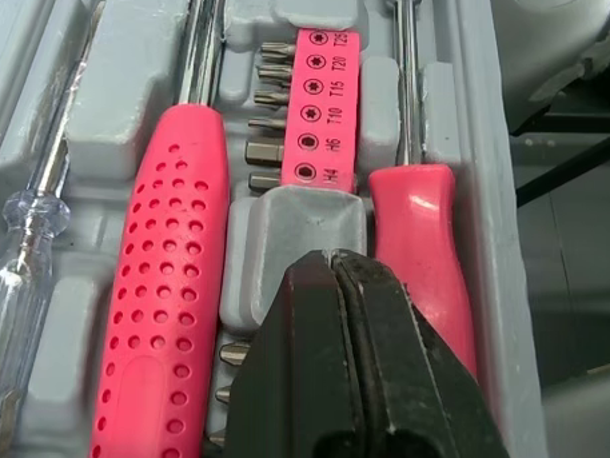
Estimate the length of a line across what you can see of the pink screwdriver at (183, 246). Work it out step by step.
Physical size: about 2.0 cm
Edge pixels: (123, 236), (223, 254)
Apparent size = sqrt((223 - 123)^2 + (254 - 236)^2) = 102 px
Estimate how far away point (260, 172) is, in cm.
11.7
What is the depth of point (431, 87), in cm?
13.4
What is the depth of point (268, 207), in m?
0.109
